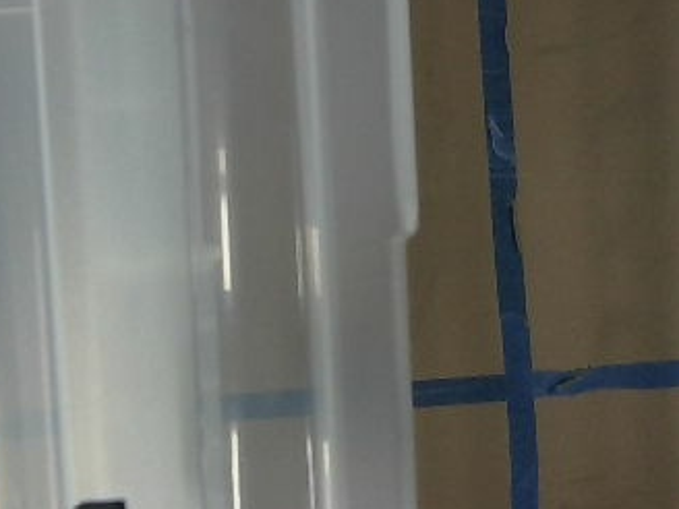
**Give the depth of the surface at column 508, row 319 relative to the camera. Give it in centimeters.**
Depth: 34.9cm.

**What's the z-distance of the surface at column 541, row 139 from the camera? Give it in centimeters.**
33.7cm, roughly.

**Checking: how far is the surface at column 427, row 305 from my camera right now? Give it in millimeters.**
I'd estimate 348mm.

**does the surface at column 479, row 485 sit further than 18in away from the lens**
No

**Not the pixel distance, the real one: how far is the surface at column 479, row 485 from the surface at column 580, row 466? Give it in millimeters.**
Roughly 37mm in a straight line.

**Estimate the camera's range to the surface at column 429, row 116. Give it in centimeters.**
I'd estimate 33.6cm.

